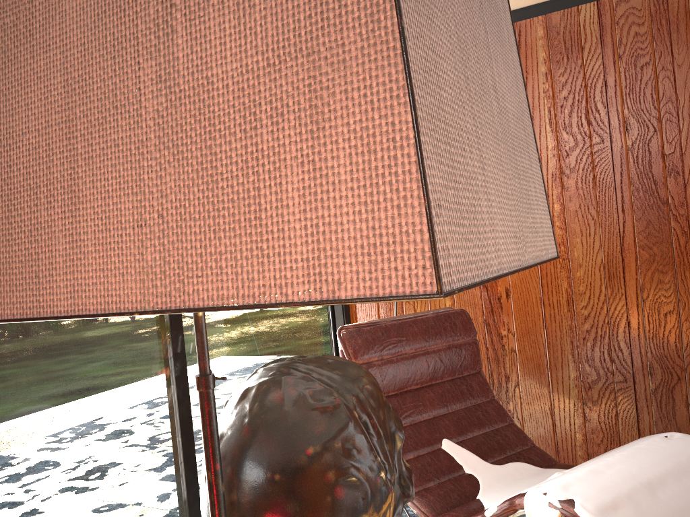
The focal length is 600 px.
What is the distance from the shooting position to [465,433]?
1.96 metres

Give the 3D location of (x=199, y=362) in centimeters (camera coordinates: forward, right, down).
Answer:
(34, -8, 6)

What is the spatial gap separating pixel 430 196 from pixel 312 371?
0.19 m

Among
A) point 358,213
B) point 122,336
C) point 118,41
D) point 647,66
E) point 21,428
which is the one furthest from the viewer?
point 647,66

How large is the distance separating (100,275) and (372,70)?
0.18 meters

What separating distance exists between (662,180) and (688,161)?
4.1 inches

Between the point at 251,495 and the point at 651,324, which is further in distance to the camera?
the point at 651,324

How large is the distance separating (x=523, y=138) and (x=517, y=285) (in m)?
2.05

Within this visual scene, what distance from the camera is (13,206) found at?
1.17 ft

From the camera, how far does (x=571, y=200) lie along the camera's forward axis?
90.8 inches

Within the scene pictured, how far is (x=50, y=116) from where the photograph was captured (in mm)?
344

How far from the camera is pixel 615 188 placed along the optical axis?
223cm

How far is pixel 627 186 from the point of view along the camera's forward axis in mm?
2213

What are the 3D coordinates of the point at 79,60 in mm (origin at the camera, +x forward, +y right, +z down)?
(333, -148, -110)

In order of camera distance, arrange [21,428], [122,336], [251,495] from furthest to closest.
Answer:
[122,336]
[21,428]
[251,495]

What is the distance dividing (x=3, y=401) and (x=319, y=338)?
1.47 meters

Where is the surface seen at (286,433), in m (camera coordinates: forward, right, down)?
(0.36, -0.03, 0.10)

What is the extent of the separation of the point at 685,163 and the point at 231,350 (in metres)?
1.74

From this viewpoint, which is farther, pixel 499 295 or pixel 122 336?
pixel 499 295

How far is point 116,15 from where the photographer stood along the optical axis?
0.32 meters

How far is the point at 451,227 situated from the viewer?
258 millimetres

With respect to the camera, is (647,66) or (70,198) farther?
(647,66)

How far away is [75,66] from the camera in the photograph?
34 centimetres
